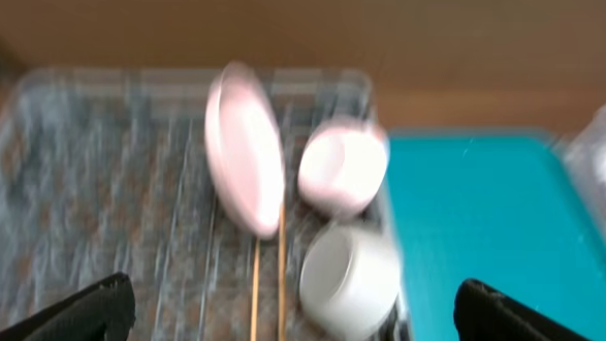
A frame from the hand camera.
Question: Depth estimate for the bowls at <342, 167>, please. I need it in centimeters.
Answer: 38.8

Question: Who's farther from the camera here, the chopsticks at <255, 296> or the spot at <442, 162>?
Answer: spot at <442, 162>

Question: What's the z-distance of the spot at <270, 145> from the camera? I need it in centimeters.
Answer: 46.1

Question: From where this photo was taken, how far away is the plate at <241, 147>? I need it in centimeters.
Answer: 40.9

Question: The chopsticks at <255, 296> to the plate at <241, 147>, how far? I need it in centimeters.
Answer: 18.1

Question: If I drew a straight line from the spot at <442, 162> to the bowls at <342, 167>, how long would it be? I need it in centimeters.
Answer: 23.1

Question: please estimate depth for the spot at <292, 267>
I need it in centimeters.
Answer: 42.7

